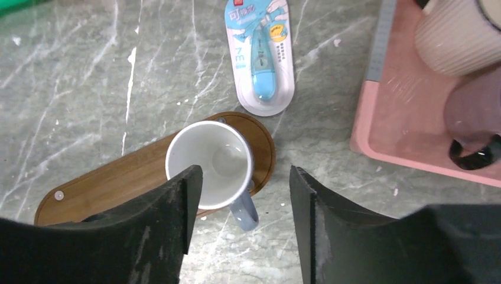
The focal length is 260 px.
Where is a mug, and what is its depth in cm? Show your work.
Pixel: (209, 145)
Edge pixels: (179, 132), (253, 202)
Span in pixels = sqrt((253 - 179)^2 + (202 - 132)^2) = 102 px
Actual span ≈ 9.2 cm
Depth = focal length * actual span / span in pixels = 260 * 9.2 / 102 = 23.5 cm
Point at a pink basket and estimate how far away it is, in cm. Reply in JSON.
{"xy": [400, 136], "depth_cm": 28.9}
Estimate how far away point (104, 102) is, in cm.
33.6
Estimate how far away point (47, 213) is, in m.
0.306
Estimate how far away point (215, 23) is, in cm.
32.5
